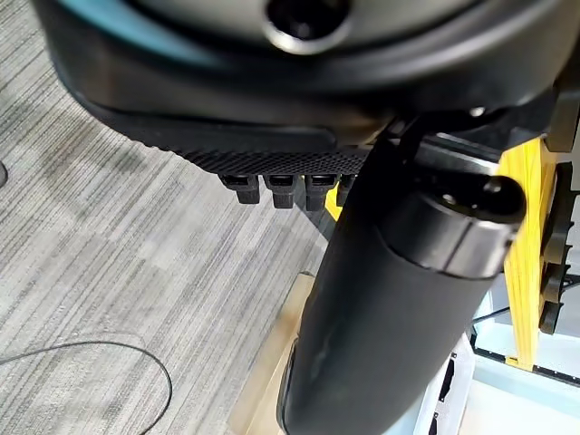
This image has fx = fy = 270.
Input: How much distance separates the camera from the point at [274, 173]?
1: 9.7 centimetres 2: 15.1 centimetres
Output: 1
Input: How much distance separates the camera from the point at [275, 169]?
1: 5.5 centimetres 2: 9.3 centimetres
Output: 2
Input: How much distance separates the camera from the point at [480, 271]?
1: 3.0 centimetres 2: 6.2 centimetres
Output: 2
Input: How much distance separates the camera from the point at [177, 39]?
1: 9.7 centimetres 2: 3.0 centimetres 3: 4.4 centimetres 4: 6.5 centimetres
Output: 3
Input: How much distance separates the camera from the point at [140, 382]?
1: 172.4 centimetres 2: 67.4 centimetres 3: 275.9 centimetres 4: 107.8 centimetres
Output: 2
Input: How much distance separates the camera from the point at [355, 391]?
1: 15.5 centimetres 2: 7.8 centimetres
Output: 2
